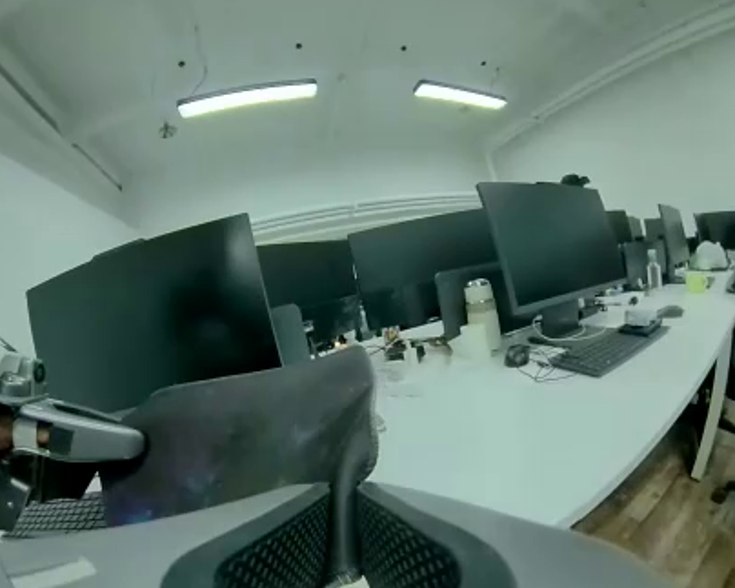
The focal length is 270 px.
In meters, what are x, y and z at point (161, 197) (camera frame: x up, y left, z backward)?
(1.378, 2.626, -3.030)

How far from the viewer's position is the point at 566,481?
220 millimetres

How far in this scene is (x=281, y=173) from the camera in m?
3.442

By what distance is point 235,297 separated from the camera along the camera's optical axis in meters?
0.462

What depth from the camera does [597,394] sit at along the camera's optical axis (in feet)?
1.244

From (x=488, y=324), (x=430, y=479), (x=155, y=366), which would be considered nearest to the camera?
(x=430, y=479)

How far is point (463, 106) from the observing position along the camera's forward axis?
3.624 metres

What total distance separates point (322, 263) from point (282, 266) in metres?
0.168

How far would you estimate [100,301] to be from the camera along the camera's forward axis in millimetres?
389

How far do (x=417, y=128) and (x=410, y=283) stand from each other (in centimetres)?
390.3

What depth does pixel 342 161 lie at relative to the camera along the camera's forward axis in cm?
366.7

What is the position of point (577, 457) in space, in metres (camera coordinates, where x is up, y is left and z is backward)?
(-0.182, -0.260, -0.250)

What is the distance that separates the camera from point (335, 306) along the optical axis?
1046 mm

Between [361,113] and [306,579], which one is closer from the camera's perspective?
[306,579]

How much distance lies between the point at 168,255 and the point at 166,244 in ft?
0.071

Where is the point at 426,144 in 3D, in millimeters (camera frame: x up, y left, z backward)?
(2263, -897, -4030)

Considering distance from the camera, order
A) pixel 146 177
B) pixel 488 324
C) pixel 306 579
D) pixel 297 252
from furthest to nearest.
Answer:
pixel 146 177 → pixel 297 252 → pixel 488 324 → pixel 306 579

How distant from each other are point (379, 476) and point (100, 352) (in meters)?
0.548

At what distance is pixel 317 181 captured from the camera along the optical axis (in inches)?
139.78

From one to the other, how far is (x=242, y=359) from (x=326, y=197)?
11.202ft

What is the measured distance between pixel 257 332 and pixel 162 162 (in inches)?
159.95

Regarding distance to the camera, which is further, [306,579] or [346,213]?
[346,213]

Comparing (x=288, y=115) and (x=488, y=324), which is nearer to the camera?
(x=488, y=324)
